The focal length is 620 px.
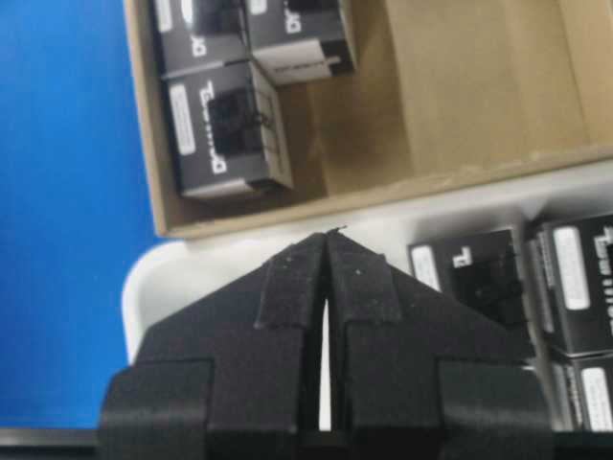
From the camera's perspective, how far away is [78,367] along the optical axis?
0.374 meters

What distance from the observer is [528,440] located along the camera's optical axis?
78 mm

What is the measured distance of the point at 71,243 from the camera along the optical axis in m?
0.379

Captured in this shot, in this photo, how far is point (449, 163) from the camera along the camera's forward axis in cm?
33.8

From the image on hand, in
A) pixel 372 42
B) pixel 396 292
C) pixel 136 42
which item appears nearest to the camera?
pixel 396 292

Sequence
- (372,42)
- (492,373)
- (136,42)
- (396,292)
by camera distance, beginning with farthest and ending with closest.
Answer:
(372,42)
(136,42)
(396,292)
(492,373)

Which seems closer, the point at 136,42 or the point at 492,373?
the point at 492,373

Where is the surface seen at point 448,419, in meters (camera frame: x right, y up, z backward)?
(0.018, -0.023, -0.078)

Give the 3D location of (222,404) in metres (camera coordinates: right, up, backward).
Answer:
(-0.010, -0.021, -0.079)

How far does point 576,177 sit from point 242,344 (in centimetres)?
24.4

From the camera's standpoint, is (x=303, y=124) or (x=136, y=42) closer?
(x=136, y=42)

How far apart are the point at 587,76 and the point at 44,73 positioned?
0.315 meters

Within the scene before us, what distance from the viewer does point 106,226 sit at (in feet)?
1.229

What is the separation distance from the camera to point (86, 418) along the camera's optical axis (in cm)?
37.2

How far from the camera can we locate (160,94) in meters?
0.315

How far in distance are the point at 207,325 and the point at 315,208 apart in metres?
0.194

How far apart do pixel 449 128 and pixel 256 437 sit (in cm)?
28.6

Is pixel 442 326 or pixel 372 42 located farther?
pixel 372 42

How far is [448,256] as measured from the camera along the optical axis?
27.6 cm

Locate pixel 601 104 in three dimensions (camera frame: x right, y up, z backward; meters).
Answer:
(0.143, 0.064, -0.296)

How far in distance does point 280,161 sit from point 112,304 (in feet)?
0.445

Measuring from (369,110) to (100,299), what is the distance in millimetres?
193

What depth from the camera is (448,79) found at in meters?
0.341
